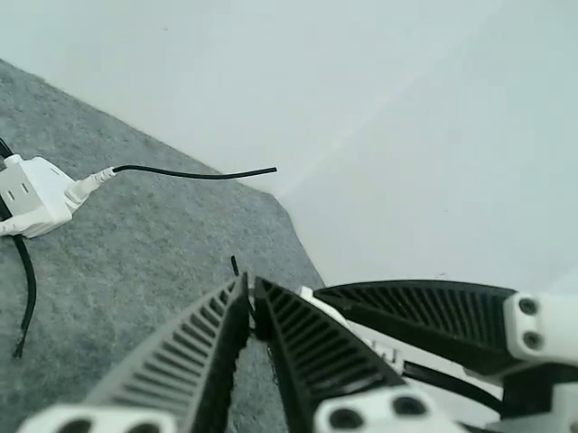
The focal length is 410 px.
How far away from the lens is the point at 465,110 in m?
0.712

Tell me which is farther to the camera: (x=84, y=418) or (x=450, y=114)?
(x=450, y=114)

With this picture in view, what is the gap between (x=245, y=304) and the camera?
12.9 centimetres

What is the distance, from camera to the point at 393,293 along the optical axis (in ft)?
0.533

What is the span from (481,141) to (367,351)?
70.4 centimetres

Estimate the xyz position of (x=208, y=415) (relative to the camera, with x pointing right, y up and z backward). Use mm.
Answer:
(-15, -42, -85)

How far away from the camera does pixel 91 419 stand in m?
0.071

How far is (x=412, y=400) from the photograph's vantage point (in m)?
0.075

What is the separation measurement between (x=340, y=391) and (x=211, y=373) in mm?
28

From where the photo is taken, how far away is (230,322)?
11.1cm

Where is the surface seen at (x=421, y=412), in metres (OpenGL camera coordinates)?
(0.025, -0.035, -0.073)

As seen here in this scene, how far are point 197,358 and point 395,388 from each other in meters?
0.043

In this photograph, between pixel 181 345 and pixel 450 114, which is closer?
pixel 181 345

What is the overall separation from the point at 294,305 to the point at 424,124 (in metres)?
0.701

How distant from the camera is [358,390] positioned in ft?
0.276

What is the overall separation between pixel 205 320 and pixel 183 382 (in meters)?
0.021

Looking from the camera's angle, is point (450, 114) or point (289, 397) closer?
point (289, 397)

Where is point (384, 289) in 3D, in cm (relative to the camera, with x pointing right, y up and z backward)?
(4.1, -3.0, -16.4)

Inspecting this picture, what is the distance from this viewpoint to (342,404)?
73mm

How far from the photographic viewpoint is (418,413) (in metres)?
0.073
